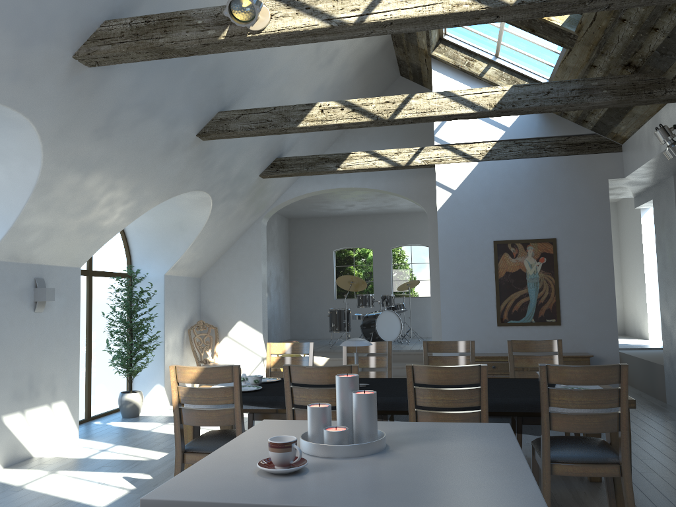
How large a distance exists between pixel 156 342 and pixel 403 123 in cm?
467

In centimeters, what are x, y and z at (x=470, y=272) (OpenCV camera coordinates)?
(164, 24, 724)

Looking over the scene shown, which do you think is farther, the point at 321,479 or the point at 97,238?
the point at 97,238

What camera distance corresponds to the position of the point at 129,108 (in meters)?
4.87

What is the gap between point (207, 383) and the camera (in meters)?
3.63

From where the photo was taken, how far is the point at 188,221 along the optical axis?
7.82m

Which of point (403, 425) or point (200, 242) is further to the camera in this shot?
point (200, 242)

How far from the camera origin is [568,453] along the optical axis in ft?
11.0

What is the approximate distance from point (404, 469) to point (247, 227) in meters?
7.60

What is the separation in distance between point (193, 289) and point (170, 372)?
545cm

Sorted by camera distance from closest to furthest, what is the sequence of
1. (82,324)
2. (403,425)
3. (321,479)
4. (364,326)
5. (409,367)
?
1. (321,479)
2. (403,425)
3. (409,367)
4. (82,324)
5. (364,326)

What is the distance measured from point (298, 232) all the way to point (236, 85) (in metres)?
8.67

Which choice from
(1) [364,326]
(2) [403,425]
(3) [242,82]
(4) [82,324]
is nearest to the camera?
(2) [403,425]

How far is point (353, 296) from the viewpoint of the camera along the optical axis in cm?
1411

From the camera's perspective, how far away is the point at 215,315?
9.18 metres

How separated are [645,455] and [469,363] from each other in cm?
167

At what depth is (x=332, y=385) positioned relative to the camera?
14.7 ft

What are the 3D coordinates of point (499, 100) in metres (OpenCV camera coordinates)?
(1.49, -1.41, 5.39)

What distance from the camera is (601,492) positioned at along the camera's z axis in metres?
4.11

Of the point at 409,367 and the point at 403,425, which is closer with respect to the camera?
the point at 403,425

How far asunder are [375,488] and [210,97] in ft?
15.7

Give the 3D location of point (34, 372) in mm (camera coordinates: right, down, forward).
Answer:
(-2872, 1128, 5543)

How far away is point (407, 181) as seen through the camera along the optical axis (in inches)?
345
